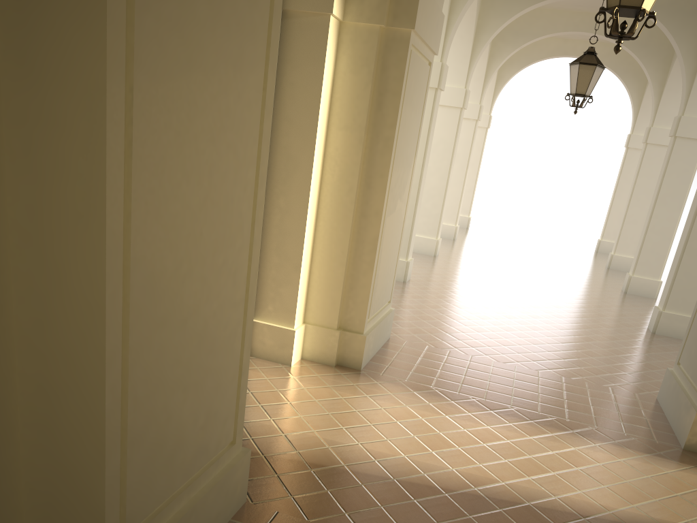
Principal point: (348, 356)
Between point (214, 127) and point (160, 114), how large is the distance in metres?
0.43

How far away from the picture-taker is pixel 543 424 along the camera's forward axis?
20.5 ft

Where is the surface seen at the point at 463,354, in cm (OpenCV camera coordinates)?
(155, -3, 808)

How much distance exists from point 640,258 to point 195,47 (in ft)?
45.2

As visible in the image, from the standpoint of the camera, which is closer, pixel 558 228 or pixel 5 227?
pixel 5 227

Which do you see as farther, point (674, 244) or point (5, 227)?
point (674, 244)

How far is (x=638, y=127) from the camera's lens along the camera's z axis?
65.0ft

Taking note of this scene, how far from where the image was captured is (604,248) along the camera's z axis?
21.2 m

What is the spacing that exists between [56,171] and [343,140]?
4.42 m

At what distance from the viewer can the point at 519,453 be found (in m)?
5.54

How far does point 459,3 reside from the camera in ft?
33.6

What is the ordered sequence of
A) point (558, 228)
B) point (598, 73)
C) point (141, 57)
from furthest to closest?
point (558, 228)
point (598, 73)
point (141, 57)

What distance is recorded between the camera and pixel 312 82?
5842 mm

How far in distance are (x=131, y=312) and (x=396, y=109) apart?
4489 mm

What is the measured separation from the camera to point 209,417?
345 centimetres

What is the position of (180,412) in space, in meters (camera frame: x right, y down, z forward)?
(-0.87, 0.29, 3.11)

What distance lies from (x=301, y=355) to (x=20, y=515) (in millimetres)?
4433

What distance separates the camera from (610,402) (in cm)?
716

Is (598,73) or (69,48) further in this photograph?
(598,73)

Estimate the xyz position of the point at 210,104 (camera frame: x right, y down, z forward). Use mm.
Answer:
(-627, -1146, 2710)

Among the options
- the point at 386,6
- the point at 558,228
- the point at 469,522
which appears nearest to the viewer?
the point at 469,522

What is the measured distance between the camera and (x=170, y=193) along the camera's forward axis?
2569mm

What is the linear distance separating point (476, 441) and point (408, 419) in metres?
0.69
